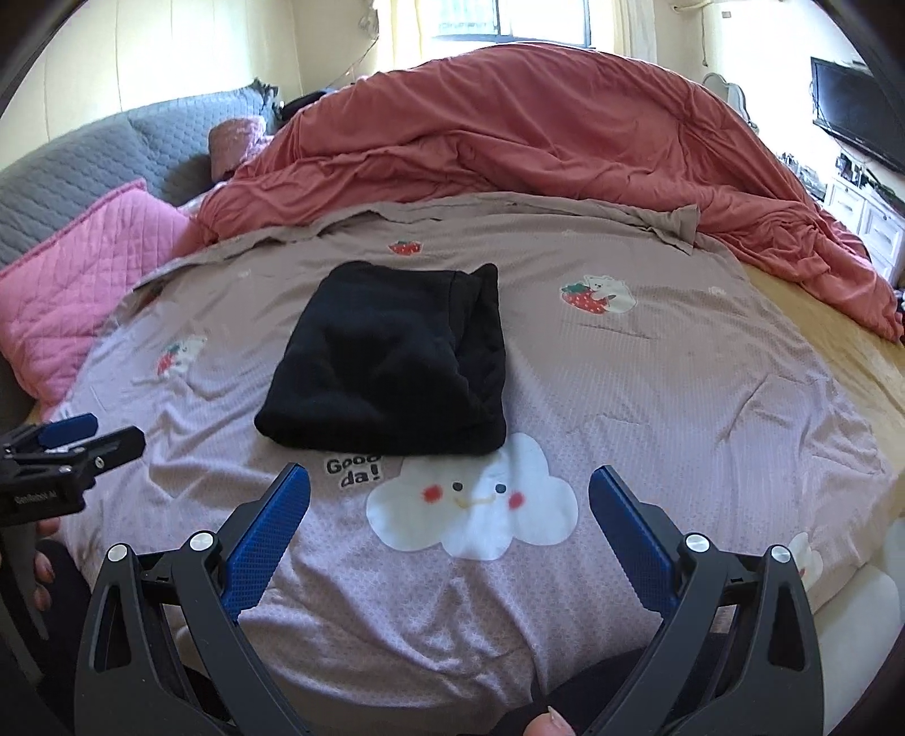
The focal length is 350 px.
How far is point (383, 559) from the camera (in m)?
0.200
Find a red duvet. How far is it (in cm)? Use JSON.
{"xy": [535, 118], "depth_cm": 58.8}
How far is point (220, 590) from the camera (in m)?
0.055
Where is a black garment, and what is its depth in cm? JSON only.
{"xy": [394, 361], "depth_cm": 26.8}
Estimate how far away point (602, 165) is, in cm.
57.3
